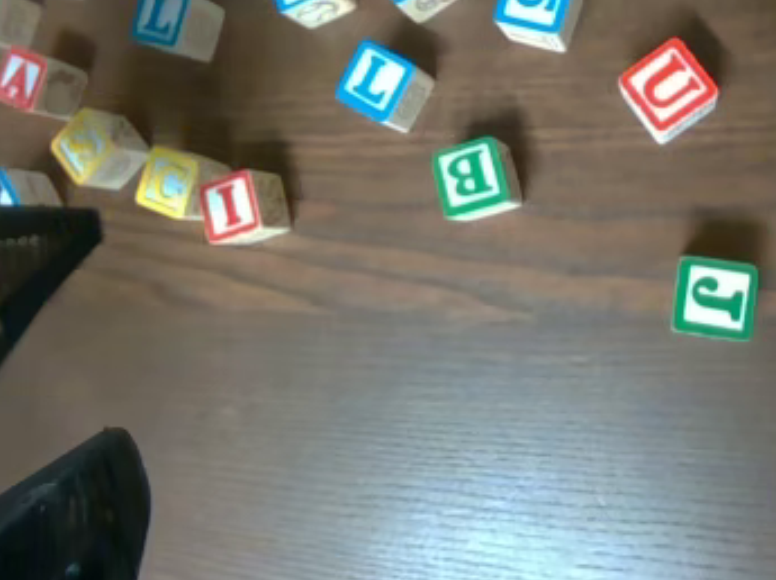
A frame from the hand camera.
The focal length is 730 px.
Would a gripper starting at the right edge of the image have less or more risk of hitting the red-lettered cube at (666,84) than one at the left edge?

more

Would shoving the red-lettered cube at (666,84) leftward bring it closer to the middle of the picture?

yes

